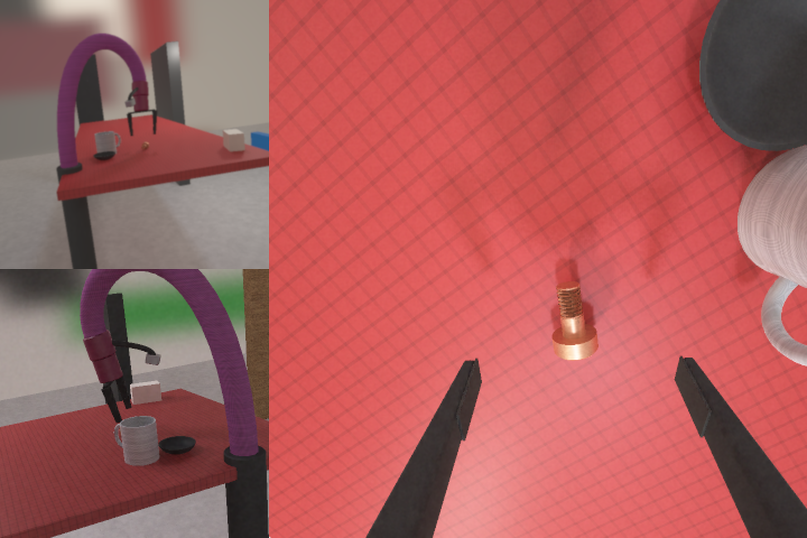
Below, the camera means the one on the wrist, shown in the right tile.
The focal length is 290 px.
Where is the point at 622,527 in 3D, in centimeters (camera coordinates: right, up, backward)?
(7.7, -23.2, -25.9)

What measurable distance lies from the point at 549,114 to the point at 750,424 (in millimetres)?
270

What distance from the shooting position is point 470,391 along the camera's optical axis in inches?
5.34

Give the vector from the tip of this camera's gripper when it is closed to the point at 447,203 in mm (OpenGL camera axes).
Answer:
(-80, 94, -50)

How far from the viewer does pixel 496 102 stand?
0.587ft

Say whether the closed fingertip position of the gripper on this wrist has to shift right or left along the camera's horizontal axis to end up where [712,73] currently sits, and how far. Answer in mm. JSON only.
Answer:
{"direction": "right", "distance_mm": 75}

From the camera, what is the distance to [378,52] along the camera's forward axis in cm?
18.0

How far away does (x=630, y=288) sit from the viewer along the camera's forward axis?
0.200 m

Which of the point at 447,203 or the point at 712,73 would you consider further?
the point at 447,203

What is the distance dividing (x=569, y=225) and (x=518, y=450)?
192mm

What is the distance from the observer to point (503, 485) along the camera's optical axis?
25.9 cm

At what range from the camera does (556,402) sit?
23.1 cm

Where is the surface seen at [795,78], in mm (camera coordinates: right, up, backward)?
(144, 106, -153)

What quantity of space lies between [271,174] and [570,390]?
0.253m

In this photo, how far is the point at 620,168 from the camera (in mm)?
180

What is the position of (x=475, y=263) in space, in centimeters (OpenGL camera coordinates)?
(-4.2, 0.3, -20.8)

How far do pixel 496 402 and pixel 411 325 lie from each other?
0.290 ft

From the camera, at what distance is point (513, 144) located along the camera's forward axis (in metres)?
0.184

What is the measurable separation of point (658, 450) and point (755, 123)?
0.244 meters

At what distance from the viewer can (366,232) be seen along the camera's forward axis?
210mm

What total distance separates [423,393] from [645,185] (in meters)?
0.227
